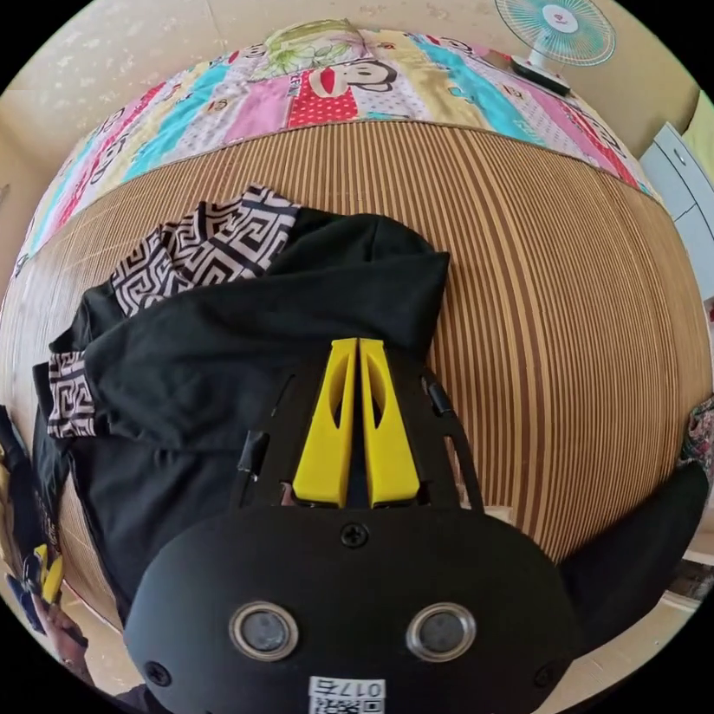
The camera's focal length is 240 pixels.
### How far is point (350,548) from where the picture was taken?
The camera is 0.044 meters from point (350,548).

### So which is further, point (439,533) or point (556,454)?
Point (556,454) is further away.

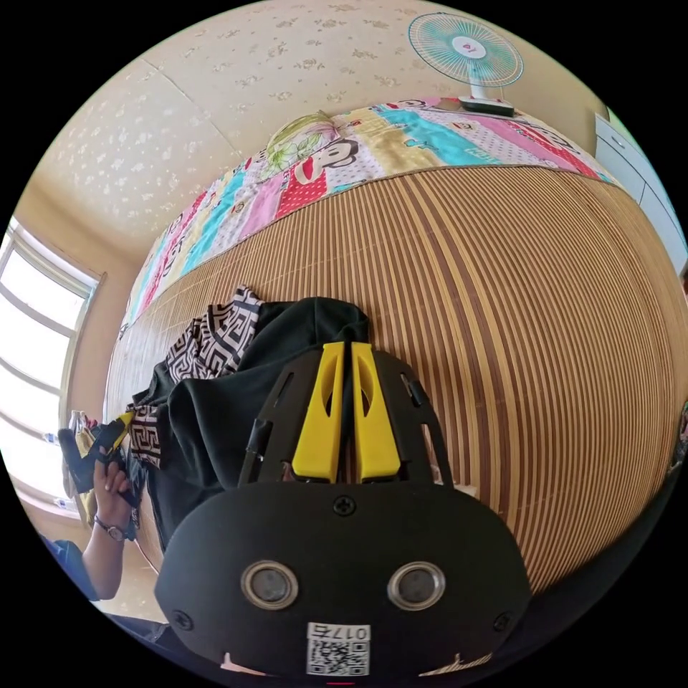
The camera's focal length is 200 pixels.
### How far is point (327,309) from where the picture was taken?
The camera is 0.202 meters from point (327,309).

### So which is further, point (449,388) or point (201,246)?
Point (201,246) is further away.

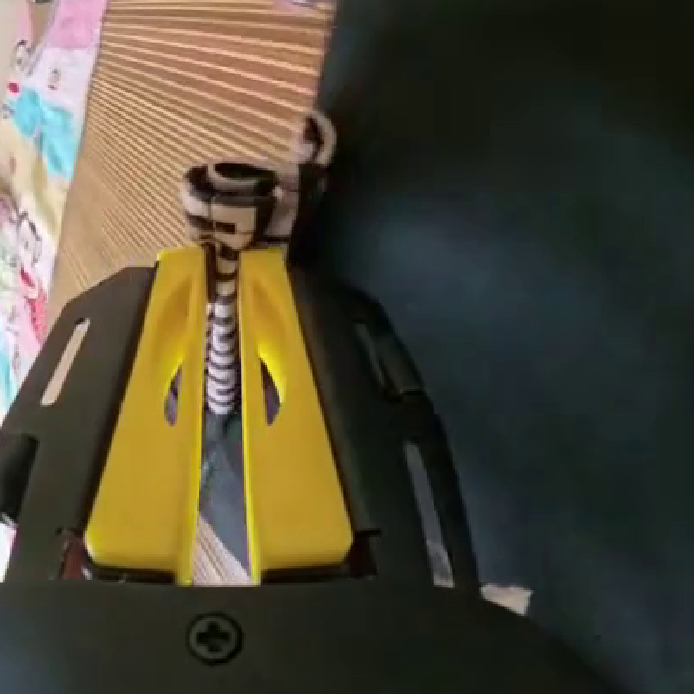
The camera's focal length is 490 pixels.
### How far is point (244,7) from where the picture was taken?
The camera is 0.354 meters from point (244,7).

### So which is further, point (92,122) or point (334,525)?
Point (92,122) is further away.

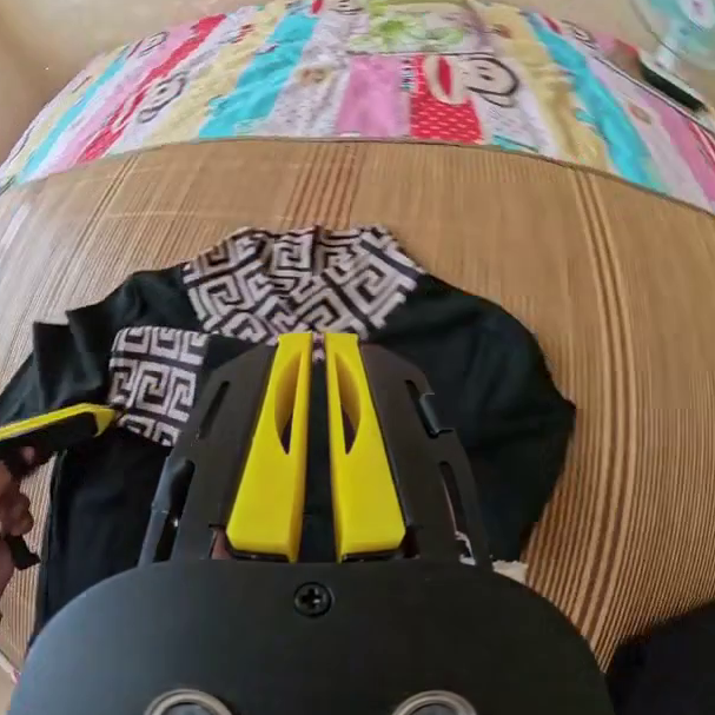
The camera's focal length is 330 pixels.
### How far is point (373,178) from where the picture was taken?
The camera is 0.389 meters from point (373,178).

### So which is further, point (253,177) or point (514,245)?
Point (253,177) is further away.

